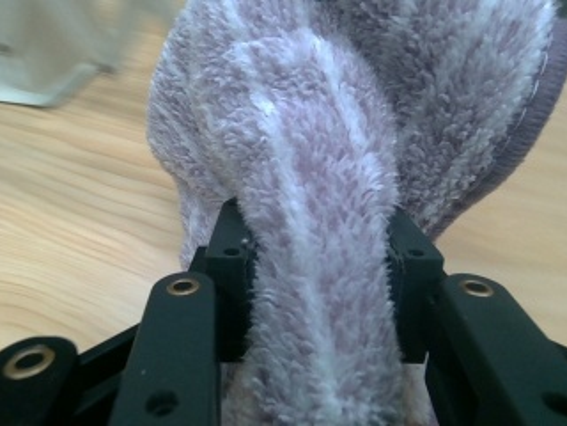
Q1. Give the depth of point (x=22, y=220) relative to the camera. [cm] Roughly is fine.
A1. About 19cm

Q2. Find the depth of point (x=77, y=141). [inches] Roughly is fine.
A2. About 9in

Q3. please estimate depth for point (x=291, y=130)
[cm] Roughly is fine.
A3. About 8cm

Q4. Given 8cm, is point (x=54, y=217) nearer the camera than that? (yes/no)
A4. No

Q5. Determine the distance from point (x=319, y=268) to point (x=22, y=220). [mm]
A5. About 182mm

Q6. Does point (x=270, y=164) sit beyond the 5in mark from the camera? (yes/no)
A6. No

